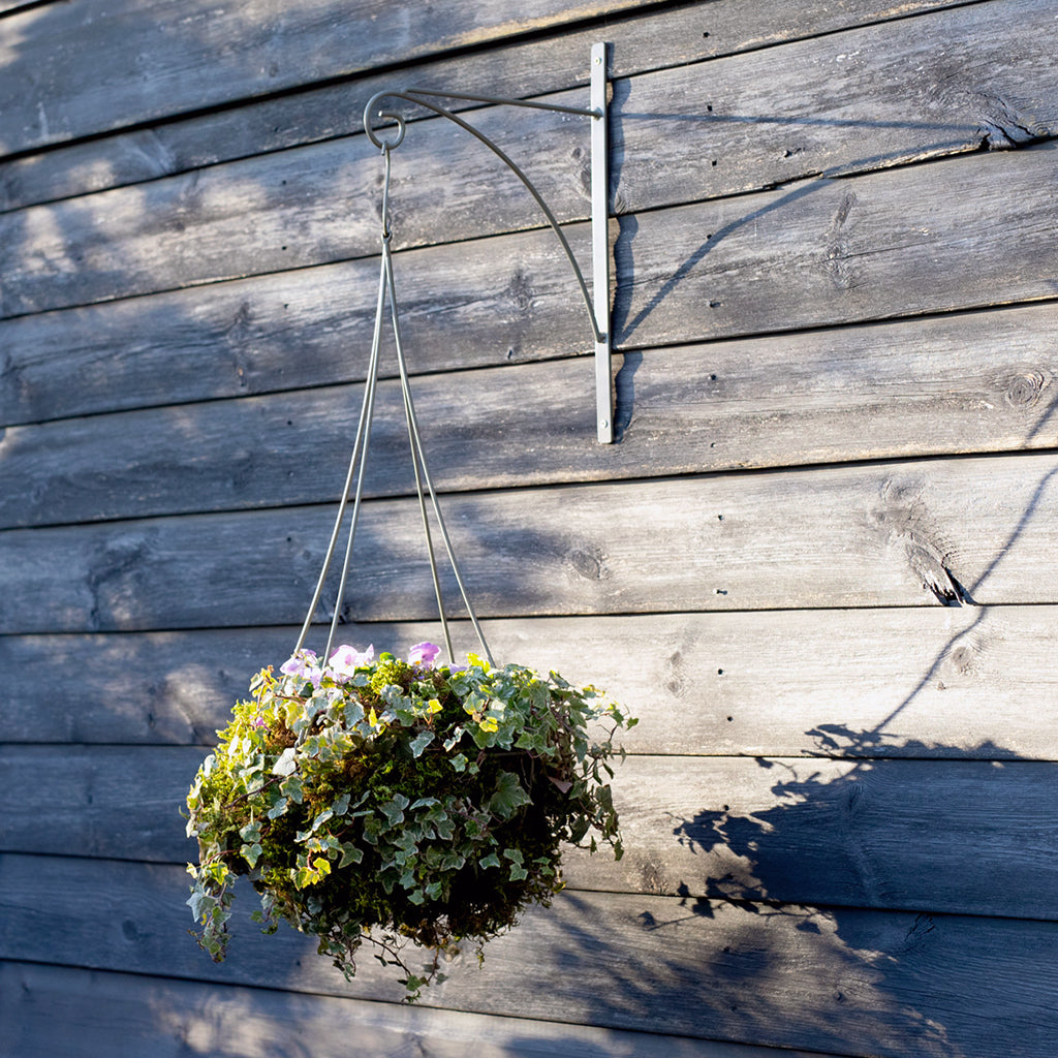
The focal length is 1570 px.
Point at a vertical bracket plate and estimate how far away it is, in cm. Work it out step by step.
Location: (602, 244)
Edge pixels: (599, 43), (605, 443)
Apparent span = √((605 − 599)² + (443 − 43)²) = 400 px
Actual span ≈ 34.0 cm
Distance = focal length × actual span / apparent span = 1570 × 34.0 / 400 = 133.4 cm
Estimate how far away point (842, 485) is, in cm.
126.5
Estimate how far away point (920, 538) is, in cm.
123.9
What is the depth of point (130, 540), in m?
1.52
